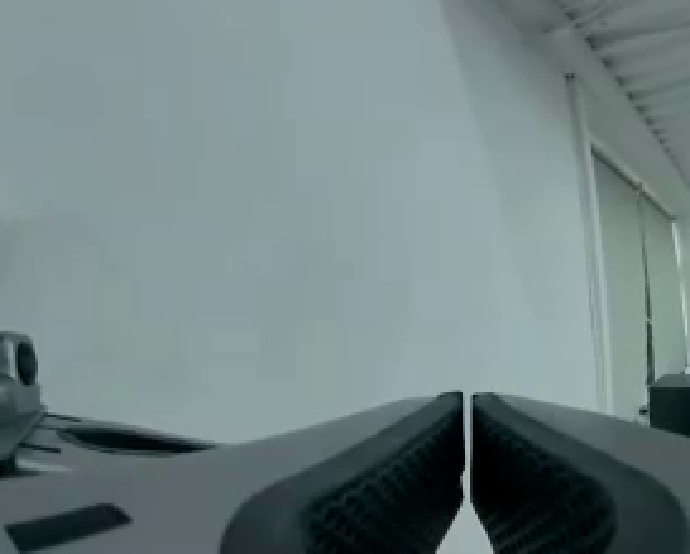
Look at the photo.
Question: Compute the depth of the surface at [590, 385] in camera coordinates. Answer in cm. Round it. Write numbers in words.
Answer: one hundred forty-one centimetres

Question: Estimate the distance from the camera to the surface at [511, 92]. Answer in cm. Round it. Write numbers in words.
Answer: one hundred twenty-one centimetres

Question: At what distance from the camera does the surface at [342, 350] appear, in cm? Round it. Write numbers in words.
Answer: seventy-seven centimetres

Question: I want to know how far the surface at [418, 246] is from the camera. Answer in cm. Round it. Write numbers in words.
Answer: ninety centimetres

Question: I need to know which is nearer the camera, the surface at [352, 400] or the surface at [415, 239].
Answer: the surface at [352, 400]

Question: What's the camera's distance to the surface at [393, 236], in cm? Round it. Write numbers in words.
Answer: eighty-six centimetres

